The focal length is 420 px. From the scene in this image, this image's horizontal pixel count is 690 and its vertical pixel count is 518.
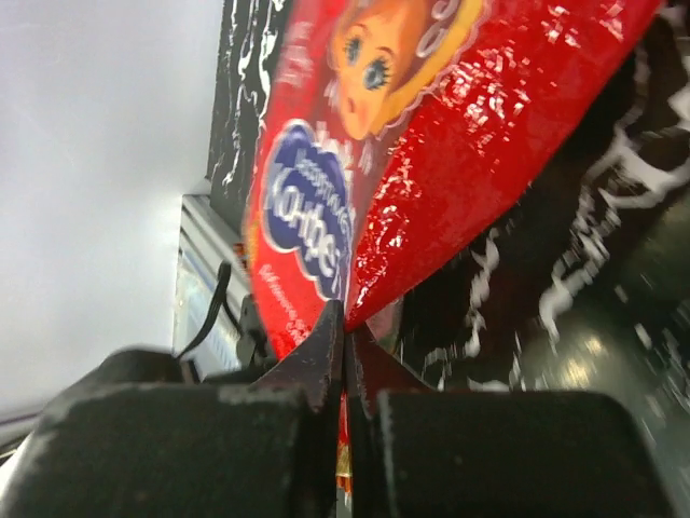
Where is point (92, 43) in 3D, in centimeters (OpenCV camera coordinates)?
(-23.9, -20.4, 38.8)

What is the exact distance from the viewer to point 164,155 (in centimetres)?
47.1

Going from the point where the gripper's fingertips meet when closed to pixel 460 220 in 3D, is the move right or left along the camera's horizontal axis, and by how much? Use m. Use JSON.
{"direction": "right", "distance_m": 0.028}

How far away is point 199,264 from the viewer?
479 millimetres

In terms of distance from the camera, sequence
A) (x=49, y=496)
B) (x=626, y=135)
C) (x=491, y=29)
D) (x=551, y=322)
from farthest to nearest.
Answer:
(x=551, y=322) > (x=626, y=135) > (x=491, y=29) > (x=49, y=496)

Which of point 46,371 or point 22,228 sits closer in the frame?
point 22,228

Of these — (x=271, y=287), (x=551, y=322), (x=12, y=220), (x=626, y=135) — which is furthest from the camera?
(x=12, y=220)

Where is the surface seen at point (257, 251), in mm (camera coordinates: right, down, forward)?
(-45, -6, 204)

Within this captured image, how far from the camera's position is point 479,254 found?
18.8 centimetres

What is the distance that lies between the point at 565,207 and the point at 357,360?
109 mm

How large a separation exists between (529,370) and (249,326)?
0.246 m

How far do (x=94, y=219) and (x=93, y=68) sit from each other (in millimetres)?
157

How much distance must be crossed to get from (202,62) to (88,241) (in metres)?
0.235

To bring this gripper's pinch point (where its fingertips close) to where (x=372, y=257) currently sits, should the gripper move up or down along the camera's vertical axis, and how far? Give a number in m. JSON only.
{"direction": "up", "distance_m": 0.021}

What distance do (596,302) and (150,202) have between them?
47.3cm

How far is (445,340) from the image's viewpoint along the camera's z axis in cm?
20.7

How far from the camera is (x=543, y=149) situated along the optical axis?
93 mm

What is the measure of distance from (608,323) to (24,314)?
55.9 cm

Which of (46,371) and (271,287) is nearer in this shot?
(271,287)

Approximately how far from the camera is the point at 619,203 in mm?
142

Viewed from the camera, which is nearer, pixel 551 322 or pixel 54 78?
pixel 551 322

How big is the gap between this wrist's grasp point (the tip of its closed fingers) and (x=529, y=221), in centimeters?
8.4

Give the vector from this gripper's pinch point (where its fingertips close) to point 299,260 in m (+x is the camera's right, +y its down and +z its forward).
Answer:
(-0.018, -0.021, 0.021)

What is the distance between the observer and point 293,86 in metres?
0.180

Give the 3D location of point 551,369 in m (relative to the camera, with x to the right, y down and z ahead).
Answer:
(0.080, 0.042, 0.165)

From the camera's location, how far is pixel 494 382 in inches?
7.34

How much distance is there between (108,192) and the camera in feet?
1.501
